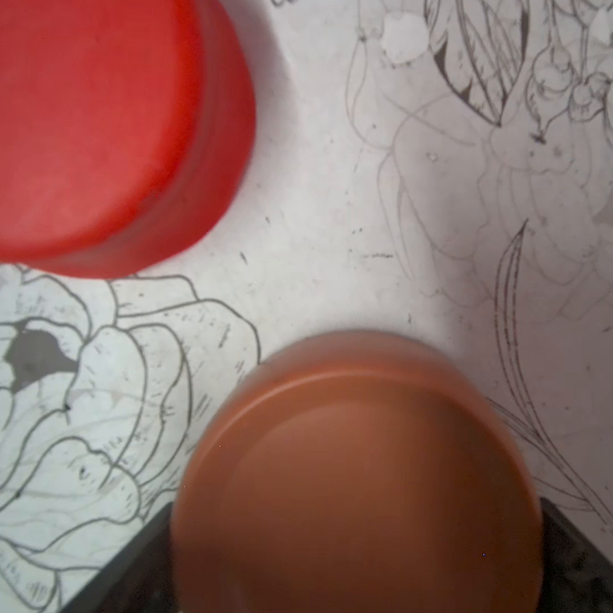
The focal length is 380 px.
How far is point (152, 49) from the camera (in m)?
0.061
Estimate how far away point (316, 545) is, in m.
0.085
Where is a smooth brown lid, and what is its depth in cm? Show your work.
Position in the image: (359, 497)
Edges: (179, 491), (534, 491)
Size in the image = 534 - 179 = 355 px
True size ~ 7.7 cm
Depth = focal length * true size / size in the image = 380 * 7.7 / 355 = 8.2 cm
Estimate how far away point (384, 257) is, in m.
0.100
